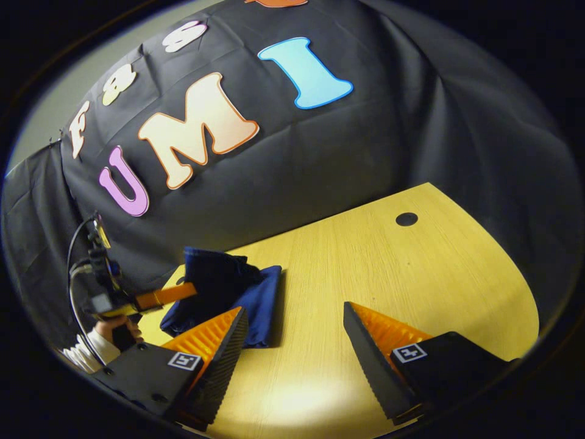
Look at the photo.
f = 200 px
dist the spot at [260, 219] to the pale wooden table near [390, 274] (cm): 47.1
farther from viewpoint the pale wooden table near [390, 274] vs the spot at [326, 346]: pale wooden table near [390, 274]
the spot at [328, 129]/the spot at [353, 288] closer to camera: spot at [353, 288]
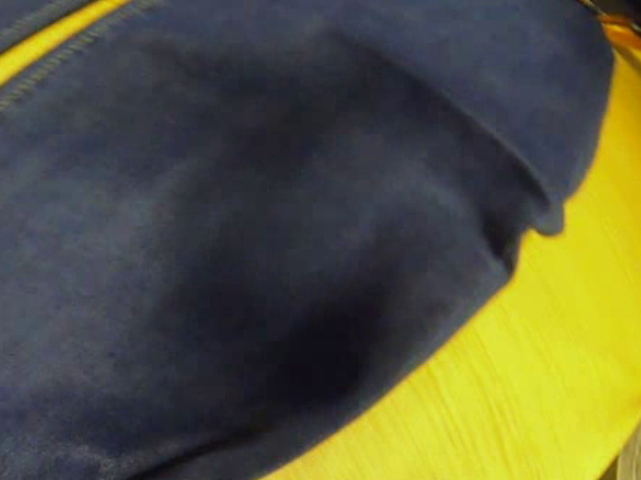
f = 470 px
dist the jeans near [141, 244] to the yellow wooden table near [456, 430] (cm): 11.3
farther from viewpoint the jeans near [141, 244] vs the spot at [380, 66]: spot at [380, 66]
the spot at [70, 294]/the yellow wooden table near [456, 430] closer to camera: spot at [70, 294]
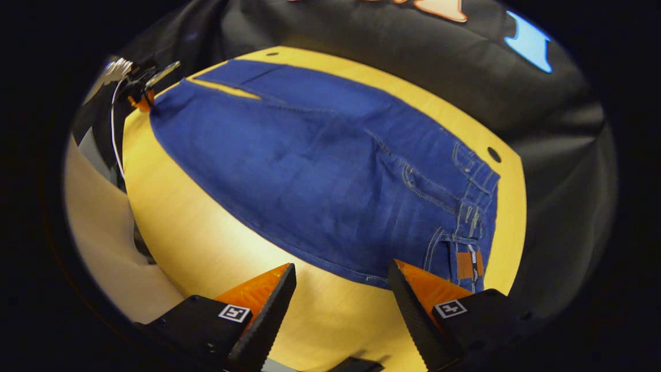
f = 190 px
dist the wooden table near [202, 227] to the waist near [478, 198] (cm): 41.4
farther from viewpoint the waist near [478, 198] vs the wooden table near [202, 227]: waist
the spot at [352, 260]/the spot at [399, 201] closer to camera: spot at [352, 260]
